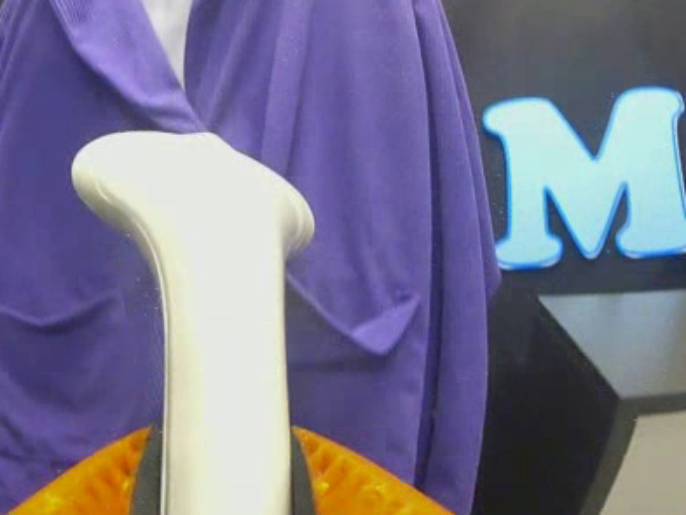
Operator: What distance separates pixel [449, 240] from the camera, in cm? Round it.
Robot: Roughly 36cm
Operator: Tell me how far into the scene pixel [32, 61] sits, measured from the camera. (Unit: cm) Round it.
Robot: Roughly 34cm
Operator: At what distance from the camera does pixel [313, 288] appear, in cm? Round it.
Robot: Roughly 33cm
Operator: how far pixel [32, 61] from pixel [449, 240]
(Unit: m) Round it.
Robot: Roughly 0.32m
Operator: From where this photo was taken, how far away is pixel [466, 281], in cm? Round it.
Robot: Roughly 35cm
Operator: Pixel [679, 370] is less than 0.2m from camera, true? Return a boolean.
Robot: False
